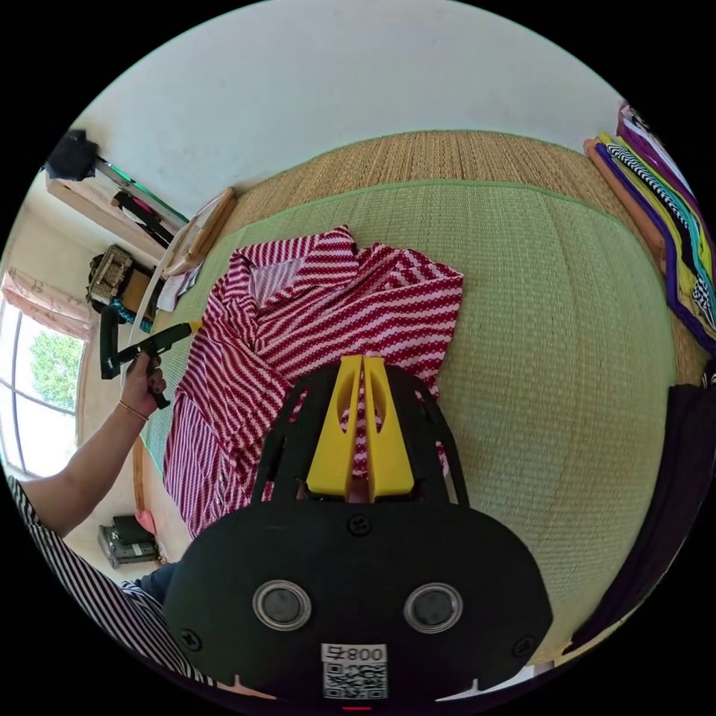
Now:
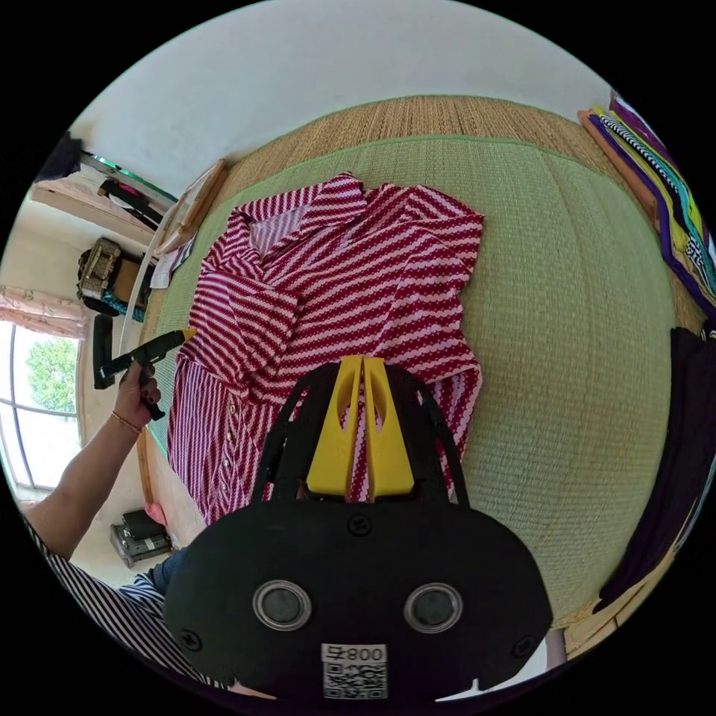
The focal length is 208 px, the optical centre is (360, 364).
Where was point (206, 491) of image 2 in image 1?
[197, 521]
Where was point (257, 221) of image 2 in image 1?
[256, 267]
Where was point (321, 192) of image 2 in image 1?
[316, 248]
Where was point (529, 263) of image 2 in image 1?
[518, 334]
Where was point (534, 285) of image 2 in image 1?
[521, 359]
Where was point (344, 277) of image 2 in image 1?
[331, 343]
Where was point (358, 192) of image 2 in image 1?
[350, 253]
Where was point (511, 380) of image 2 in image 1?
[485, 458]
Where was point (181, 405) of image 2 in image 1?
[178, 435]
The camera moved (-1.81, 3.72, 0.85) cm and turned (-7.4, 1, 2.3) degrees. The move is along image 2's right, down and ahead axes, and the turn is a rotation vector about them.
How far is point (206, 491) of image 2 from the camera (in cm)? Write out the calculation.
In image 1: (197, 521)
Lens distortion: too large to triangulate
Depth ≈ 22.6 cm
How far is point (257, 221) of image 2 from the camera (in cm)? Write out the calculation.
In image 1: (256, 267)
Lens distortion: too large to triangulate
Depth ≈ 25.6 cm
